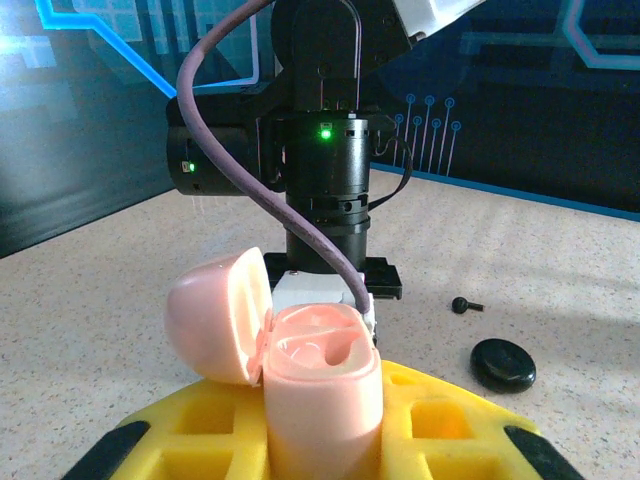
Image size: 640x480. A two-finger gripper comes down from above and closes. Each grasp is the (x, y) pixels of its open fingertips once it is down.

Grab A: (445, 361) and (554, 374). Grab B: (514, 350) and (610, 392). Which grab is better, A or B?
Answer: A

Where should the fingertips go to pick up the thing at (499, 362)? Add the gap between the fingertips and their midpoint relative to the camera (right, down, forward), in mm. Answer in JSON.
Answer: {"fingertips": [[457, 353], [547, 390]], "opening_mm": 71, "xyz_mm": [148, 108, 317]}

